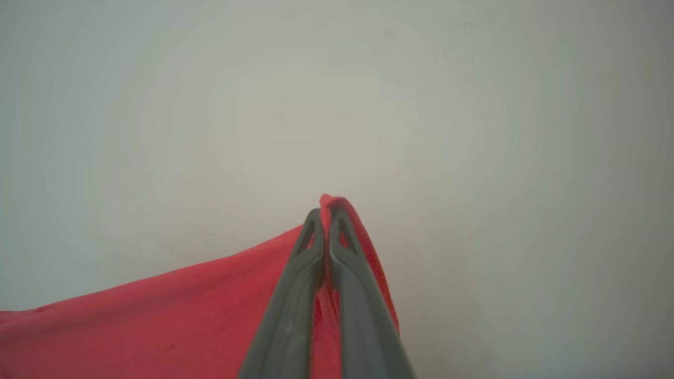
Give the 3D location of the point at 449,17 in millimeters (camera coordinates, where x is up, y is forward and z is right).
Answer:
(211, 281, 125)

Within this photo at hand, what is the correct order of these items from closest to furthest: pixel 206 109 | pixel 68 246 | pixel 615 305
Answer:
pixel 615 305
pixel 206 109
pixel 68 246

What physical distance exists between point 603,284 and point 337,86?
0.376 meters

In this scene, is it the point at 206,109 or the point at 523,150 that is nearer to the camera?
the point at 523,150

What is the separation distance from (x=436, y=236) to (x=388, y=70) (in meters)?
0.207

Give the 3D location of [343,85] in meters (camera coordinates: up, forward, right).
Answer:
(0.150, 0.315, 0.008)

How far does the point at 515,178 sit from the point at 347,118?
0.676 ft

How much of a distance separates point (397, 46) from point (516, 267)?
29.5cm

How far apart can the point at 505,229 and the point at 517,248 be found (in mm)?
27

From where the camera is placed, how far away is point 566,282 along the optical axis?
29.1 cm

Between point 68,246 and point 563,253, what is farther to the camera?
point 68,246

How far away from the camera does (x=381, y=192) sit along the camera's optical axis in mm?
321

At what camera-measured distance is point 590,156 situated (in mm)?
267

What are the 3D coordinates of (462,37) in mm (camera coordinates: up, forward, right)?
(194, 288, 142)

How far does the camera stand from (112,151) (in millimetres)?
398

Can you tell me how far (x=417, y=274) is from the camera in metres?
0.346

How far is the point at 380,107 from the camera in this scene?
1.012ft

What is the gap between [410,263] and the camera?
13.48 inches

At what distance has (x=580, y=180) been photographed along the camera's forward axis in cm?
27.2

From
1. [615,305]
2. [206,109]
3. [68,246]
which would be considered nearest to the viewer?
[615,305]

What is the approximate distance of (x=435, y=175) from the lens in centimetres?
30.8

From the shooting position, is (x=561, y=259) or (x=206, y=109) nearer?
(x=561, y=259)

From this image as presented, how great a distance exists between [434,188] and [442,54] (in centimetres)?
15.3
